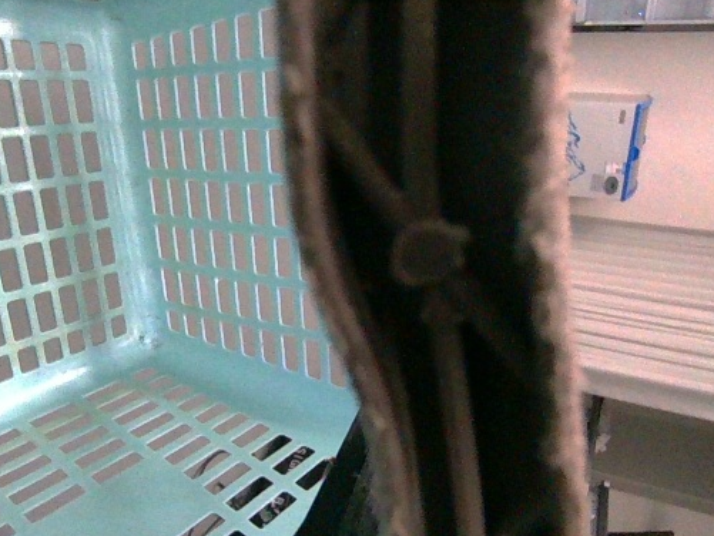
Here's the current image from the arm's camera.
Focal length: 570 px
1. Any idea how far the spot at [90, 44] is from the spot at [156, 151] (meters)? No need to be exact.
Roughly 0.06 metres
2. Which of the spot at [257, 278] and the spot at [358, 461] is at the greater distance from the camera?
The spot at [257, 278]
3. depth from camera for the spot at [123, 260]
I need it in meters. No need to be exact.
Roughly 0.33 metres
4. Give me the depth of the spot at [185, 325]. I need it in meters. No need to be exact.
Roughly 0.34 metres
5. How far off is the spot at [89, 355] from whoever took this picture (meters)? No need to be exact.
Roughly 0.33 metres
